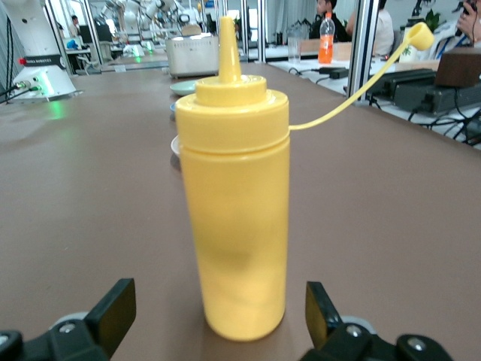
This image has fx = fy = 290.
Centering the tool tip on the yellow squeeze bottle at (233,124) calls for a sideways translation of 0.7 cm to the right.
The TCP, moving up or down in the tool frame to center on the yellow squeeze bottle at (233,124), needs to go 8.9 cm up.
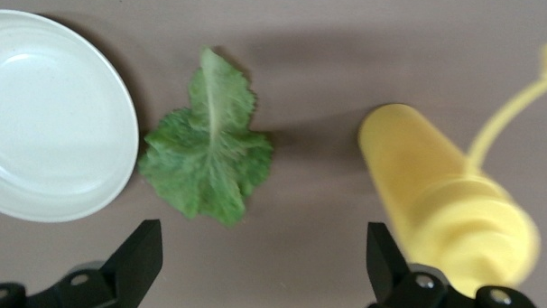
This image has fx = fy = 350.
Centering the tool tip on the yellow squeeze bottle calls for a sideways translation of 9.3 cm to the right.
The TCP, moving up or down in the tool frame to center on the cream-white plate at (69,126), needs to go 1.8 cm up.
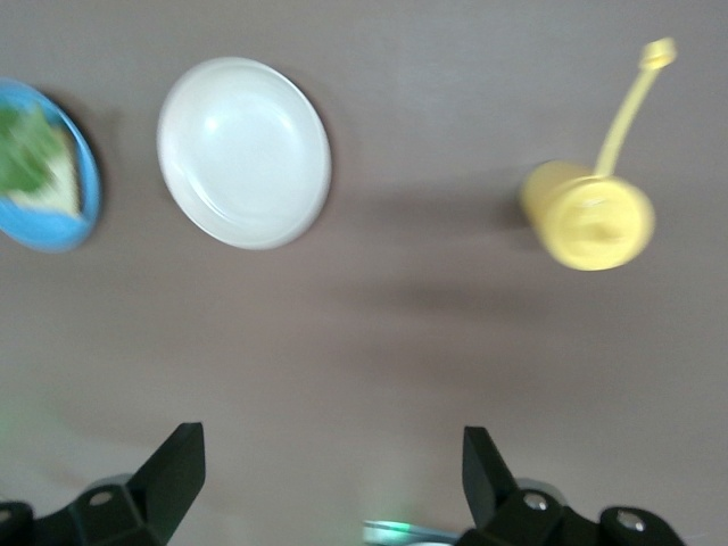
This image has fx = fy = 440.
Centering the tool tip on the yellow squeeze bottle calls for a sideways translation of 16.0 cm to the right.
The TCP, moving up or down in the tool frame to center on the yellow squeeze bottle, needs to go 8.0 cm up.
